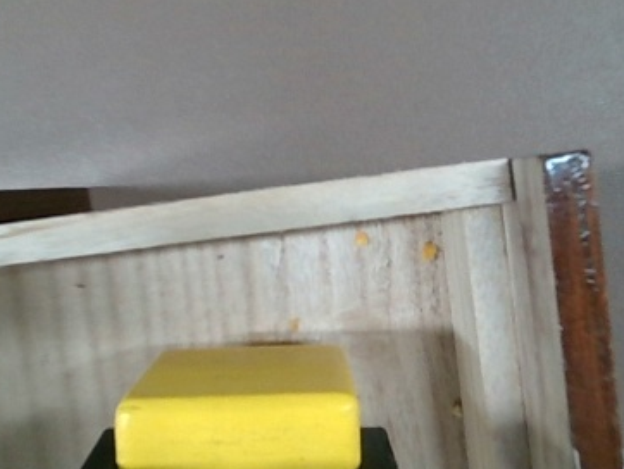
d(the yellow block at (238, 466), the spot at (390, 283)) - 7.7 cm
